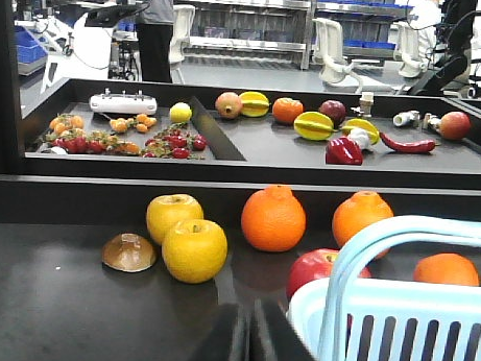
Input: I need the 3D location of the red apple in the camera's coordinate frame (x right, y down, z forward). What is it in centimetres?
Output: (55.5, -22.3, 139.4)
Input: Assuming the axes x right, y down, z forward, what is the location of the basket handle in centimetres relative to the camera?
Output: (7.1, 1.0, 24.5)
